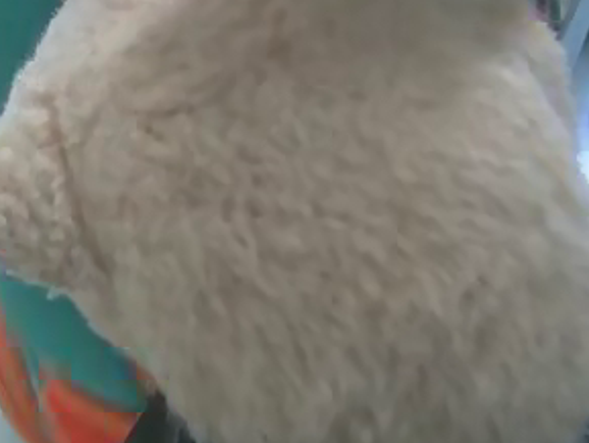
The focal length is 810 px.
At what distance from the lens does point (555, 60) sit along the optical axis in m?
0.071

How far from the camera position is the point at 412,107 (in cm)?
6.4

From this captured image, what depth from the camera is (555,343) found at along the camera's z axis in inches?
2.41

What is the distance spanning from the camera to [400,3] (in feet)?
0.220

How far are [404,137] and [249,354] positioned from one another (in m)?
0.020

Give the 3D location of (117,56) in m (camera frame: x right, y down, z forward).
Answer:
(-0.015, -0.014, 0.068)

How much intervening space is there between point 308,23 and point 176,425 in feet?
0.113

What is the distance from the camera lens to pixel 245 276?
0.061m

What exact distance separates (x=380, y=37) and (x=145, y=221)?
0.079 feet

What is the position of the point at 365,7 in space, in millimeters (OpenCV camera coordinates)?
(6, -18, 67)

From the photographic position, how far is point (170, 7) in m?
0.069

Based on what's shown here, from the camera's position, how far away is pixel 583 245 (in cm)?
6.4

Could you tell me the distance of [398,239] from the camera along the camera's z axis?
60 mm

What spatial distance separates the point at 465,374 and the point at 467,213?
12 millimetres

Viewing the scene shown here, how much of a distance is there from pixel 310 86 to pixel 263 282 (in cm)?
1.6

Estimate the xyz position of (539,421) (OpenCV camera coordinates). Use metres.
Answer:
(0.018, 0.015, 0.061)

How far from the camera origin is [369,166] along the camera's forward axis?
6.2cm
